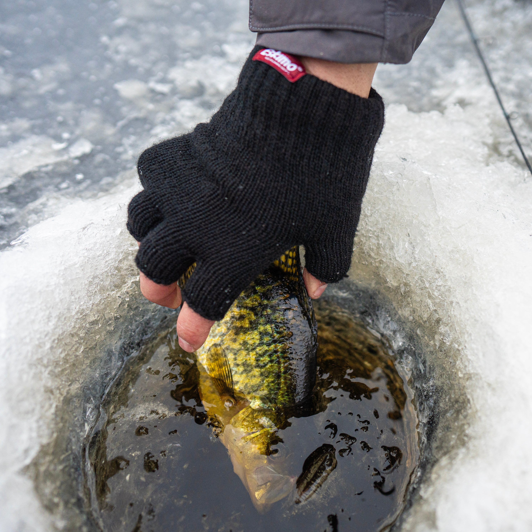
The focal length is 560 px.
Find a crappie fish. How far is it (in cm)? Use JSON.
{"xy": [260, 375], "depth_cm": 38.8}
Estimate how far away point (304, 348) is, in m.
0.382
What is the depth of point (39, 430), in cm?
33.6
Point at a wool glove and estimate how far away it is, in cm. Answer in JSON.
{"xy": [257, 187], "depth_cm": 32.4}
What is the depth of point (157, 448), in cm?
38.3
